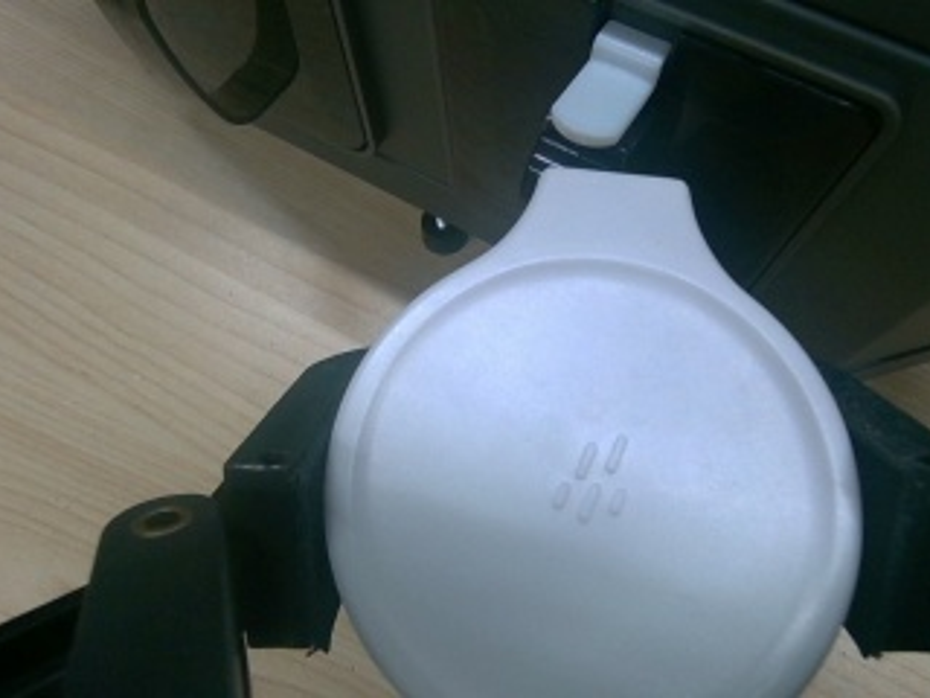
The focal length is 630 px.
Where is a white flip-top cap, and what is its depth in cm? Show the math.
Pixel: (594, 481)
Edges: (335, 433), (844, 433)
Size in pixels = 844 - 335 = 509 px
Real size ~ 6.0 cm
Distance = focal length * real size / size in pixels = 630 * 6.0 / 509 = 7.4 cm
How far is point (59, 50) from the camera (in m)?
0.353
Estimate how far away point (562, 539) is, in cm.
7.1
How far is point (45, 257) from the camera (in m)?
0.307
